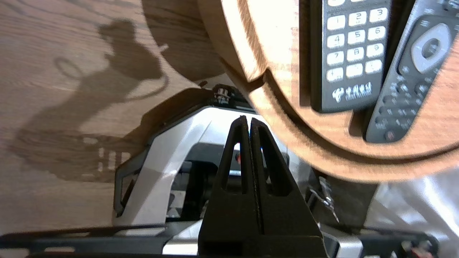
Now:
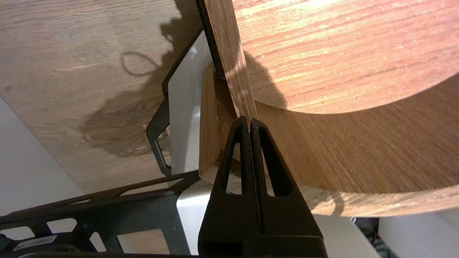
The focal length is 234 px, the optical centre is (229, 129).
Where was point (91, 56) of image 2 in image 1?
[78, 83]
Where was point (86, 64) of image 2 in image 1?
[68, 88]
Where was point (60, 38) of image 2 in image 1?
[54, 59]
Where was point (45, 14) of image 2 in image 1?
[50, 37]
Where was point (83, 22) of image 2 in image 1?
[84, 55]
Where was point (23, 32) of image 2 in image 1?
[17, 43]
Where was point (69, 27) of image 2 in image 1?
[68, 54]
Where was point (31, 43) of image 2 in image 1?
[20, 53]
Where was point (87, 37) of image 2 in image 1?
[82, 68]
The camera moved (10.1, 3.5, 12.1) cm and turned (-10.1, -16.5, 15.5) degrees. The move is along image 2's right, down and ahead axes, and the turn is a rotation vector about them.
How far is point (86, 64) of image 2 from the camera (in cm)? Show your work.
Same point in image 1: (68, 88)
Lens distortion: small
Without the rotation = (68, 88) rotated by (10.1, 16.5, -15.5) degrees = (140, 85)
Disparity in x = 140 − 86 = 54 px
Pixels from centre = 140 − 229 = -89 px
Depth = (focal length × move right − pixels from centre × move ahead) / disparity = (234 × 10.1 − (-89) × 12.1) / 54 = (2363.4 − (-1076.9)) / 54 = 3440.3 / 54 = 63.7 cm
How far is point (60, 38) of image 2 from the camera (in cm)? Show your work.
Same point in image 1: (54, 59)
Lens distortion: small
Without the rotation = (54, 59) rotated by (10.1, 16.5, -15.5) degrees = (121, 64)
Disparity in x = 121 − 60 = 61 px
Pixels from centre = 121 − 229 = -108 px
Depth = (focal length × move right − pixels from centre × move ahead) / disparity = (234 × 10.1 − (-108) × 12.1) / 61 = (2363.4 − (-1306.8)) / 61 = 3670.2 / 61 = 60.2 cm
